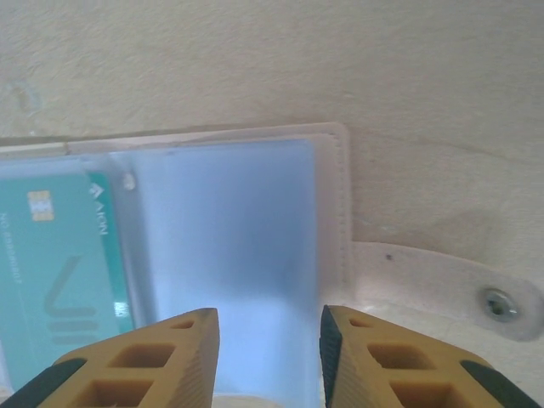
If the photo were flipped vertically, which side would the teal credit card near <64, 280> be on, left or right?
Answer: left
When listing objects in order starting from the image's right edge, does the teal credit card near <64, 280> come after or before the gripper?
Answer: after
